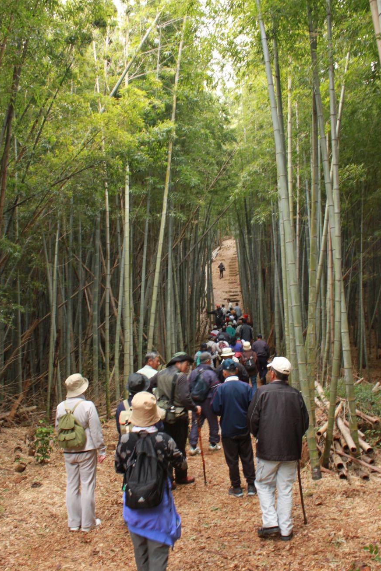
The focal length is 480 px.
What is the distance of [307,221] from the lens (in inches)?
337

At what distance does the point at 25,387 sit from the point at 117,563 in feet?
14.1

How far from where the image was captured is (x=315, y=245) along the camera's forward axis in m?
4.07

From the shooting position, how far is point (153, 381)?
386 centimetres

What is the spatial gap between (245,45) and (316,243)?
2.02m

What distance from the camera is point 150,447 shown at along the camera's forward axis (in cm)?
211

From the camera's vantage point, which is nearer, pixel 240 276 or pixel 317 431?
pixel 317 431

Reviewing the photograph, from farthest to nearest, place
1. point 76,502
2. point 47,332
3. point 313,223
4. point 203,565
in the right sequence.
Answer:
point 47,332, point 313,223, point 76,502, point 203,565

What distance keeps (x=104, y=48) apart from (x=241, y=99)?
4.01m

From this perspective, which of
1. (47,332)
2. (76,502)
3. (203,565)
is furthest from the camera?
(47,332)

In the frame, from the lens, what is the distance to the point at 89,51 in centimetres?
719

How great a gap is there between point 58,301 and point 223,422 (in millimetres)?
4201

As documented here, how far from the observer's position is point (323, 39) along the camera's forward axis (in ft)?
13.8

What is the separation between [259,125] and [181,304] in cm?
406

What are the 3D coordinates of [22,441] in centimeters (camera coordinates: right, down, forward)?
(-186, 173, 531)

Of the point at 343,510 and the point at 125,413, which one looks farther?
the point at 343,510

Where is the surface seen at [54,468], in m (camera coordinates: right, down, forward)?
(-1.33, 1.79, 4.69)

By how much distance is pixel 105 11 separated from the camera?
5.29m

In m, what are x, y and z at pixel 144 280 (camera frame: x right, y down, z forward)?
(-0.78, -0.08, 8.11)

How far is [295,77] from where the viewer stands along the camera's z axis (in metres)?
4.89

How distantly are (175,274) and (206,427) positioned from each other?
12.5 ft

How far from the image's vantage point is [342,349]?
4.42 meters
